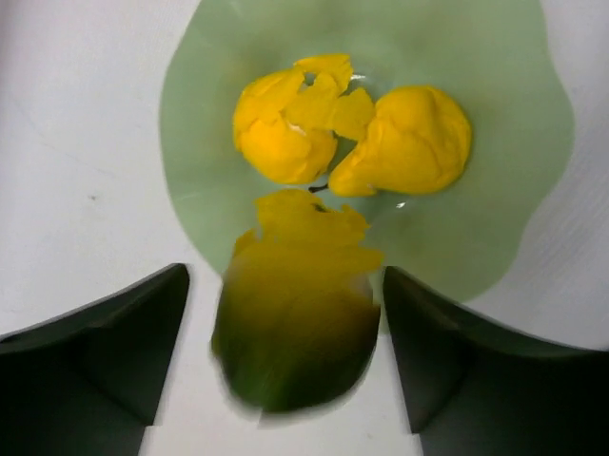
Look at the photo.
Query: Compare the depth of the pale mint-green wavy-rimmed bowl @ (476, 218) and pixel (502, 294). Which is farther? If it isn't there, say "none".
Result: Pixel (502, 294)
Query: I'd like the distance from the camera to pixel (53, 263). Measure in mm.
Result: ~381 millimeters
